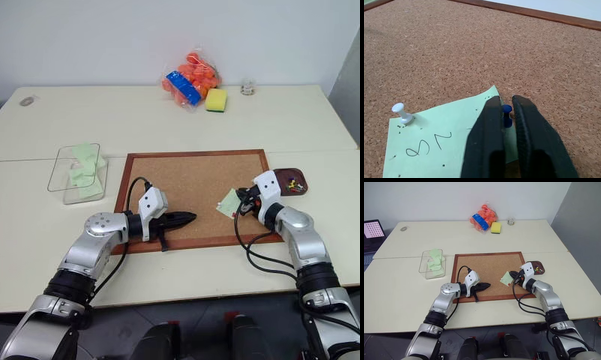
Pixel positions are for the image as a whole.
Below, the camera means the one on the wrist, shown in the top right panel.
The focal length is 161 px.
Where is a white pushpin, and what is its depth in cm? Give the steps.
Position in the image: (401, 112)
Edge pixels: (395, 104), (409, 122)
Size in the image = sqrt((409 - 395)**2 + (122 - 104)**2) = 23 px
True size ~ 1.4 cm
Depth = focal length * true size / size in the image = 161 * 1.4 / 23 = 9.8 cm
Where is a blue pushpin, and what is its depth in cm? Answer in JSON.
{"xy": [506, 111], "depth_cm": 9.4}
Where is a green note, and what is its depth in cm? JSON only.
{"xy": [443, 143], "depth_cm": 9.2}
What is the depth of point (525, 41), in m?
0.16
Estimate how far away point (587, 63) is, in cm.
13.4
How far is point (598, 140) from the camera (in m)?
0.09
